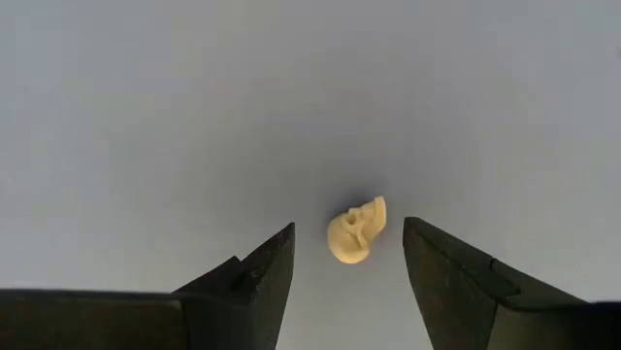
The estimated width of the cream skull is 21 mm.
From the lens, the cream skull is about 103 mm away.
